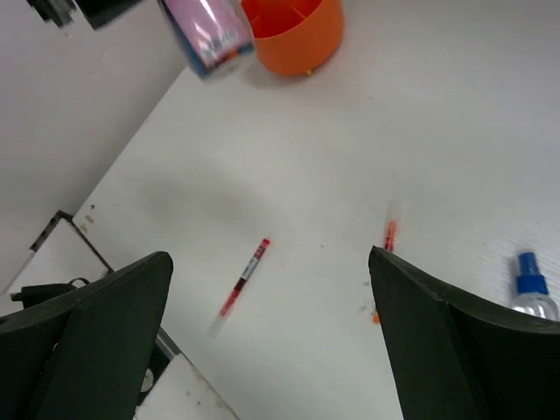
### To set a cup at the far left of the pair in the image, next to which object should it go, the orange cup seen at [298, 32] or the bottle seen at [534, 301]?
The orange cup.

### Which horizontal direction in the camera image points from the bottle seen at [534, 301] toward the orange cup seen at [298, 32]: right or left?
Left.

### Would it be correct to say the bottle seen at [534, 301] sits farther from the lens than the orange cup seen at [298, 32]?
No.

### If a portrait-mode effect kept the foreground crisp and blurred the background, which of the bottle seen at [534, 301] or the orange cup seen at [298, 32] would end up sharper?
The bottle.

